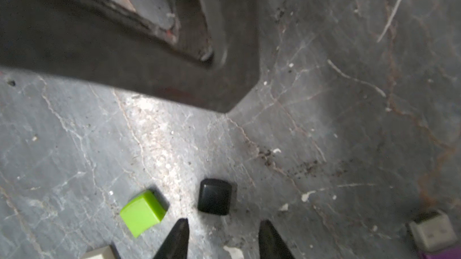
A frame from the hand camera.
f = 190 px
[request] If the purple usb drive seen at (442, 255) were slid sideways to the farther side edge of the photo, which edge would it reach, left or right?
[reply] left
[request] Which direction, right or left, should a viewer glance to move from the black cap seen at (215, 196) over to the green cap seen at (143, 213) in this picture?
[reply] left
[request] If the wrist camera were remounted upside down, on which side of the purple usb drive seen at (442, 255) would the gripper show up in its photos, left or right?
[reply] right
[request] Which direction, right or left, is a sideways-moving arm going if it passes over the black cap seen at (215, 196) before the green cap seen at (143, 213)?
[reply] left
